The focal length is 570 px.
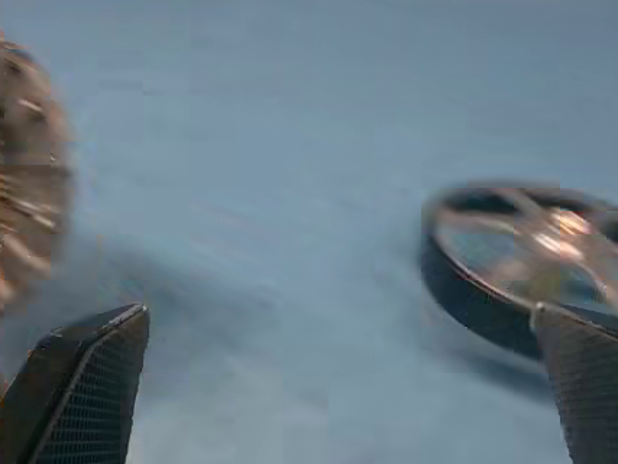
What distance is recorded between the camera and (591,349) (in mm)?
86

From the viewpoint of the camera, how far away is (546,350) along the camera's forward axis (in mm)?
101

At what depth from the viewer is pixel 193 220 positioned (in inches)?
10.04

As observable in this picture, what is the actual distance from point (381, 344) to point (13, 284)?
0.400ft

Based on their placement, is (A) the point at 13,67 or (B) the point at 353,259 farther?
(B) the point at 353,259

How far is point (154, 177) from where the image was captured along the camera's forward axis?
281 mm

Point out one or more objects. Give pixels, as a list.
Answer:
- spoked rotor (560, 265)

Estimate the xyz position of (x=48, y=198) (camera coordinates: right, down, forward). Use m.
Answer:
(-0.080, -0.010, 0.171)

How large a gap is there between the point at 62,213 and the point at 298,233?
0.102 metres

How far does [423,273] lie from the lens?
217mm

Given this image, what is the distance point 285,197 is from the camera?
0.260m

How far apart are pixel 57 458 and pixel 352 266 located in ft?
0.556

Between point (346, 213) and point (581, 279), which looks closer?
point (581, 279)

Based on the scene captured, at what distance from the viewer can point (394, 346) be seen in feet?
0.646

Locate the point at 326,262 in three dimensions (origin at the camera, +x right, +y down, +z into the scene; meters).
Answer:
(0.007, 0.012, 0.229)

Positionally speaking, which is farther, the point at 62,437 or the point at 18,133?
the point at 18,133

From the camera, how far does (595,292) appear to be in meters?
0.178

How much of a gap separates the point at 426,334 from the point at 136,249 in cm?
12.7
